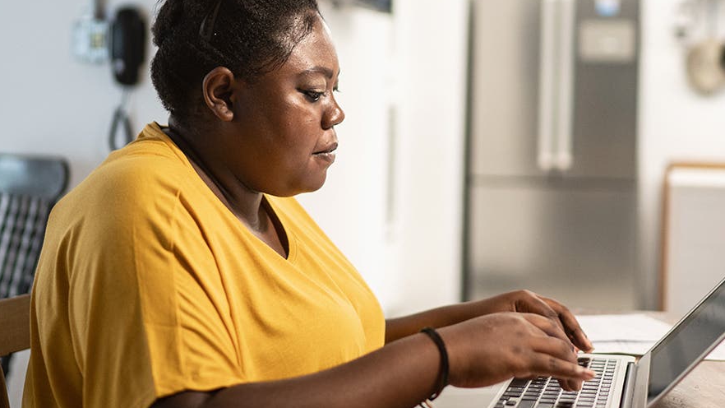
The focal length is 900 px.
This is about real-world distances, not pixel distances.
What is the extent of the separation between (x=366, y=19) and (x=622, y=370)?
2415 millimetres

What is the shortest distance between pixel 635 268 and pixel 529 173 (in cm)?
73

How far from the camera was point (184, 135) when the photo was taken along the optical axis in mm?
1151

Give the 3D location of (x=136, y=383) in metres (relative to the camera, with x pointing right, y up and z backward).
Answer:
(-0.21, -0.17, -0.84)

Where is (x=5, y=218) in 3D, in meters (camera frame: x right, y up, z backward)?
(-0.98, -0.04, -2.49)

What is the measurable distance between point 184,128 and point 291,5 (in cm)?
21

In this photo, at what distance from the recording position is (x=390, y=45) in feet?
12.5

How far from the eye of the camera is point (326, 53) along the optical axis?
45.0 inches

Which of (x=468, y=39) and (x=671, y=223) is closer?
(x=671, y=223)

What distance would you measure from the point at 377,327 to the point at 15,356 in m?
1.65

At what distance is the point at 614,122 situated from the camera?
444cm

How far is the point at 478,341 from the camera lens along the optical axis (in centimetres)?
93

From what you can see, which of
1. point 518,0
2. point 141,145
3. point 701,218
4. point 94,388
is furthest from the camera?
point 518,0

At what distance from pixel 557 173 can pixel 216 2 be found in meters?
3.63

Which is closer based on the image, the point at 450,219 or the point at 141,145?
the point at 141,145

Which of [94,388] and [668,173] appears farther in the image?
[668,173]

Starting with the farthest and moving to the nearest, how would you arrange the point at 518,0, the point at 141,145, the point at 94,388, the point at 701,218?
the point at 518,0, the point at 701,218, the point at 141,145, the point at 94,388

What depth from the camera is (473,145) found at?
182 inches

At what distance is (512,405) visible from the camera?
998mm

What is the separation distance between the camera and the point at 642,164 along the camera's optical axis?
4912 millimetres

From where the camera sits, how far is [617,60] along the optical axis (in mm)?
4413

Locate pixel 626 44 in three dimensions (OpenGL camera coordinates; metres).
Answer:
(1.31, 0.79, -4.40)

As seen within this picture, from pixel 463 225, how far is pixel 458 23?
3.58 feet
